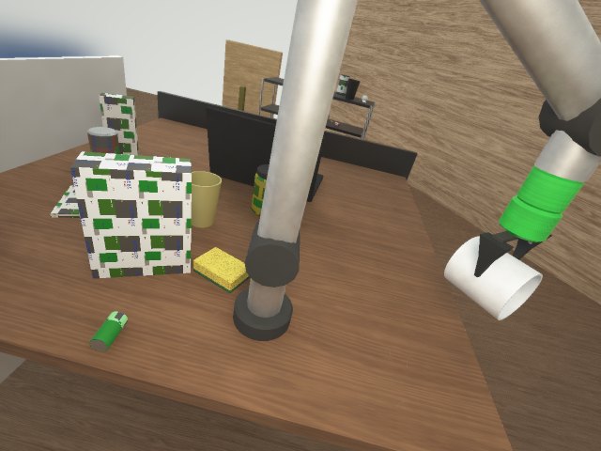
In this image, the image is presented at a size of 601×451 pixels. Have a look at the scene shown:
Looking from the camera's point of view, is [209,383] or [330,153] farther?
[330,153]

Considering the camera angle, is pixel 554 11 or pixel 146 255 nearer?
pixel 554 11

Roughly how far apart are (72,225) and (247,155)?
458mm

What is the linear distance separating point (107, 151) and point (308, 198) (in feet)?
1.81

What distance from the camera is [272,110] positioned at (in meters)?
2.16

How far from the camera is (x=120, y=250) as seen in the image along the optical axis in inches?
20.35

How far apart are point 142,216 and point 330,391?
0.40 m

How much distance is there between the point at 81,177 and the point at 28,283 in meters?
0.22

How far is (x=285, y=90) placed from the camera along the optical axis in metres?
0.33

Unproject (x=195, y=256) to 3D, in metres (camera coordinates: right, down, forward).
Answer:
(-0.216, 0.063, 0.632)

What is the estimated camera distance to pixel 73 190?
73.2 cm

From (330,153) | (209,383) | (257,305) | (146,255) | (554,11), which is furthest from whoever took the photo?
(330,153)

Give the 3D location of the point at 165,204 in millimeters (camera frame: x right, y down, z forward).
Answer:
(-218, -34, 497)

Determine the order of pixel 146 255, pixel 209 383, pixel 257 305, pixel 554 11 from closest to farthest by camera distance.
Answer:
1. pixel 554 11
2. pixel 209 383
3. pixel 257 305
4. pixel 146 255

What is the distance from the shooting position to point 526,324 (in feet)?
6.34

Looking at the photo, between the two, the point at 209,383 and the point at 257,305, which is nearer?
the point at 209,383

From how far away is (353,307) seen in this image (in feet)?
1.95

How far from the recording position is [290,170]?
359mm

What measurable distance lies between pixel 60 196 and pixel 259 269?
59.8 centimetres

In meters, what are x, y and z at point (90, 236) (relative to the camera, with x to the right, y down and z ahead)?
(-0.333, 0.017, 0.488)

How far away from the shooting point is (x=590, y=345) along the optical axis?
1884 millimetres

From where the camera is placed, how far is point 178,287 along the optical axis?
55.1 centimetres

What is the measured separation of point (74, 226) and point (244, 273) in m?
0.38
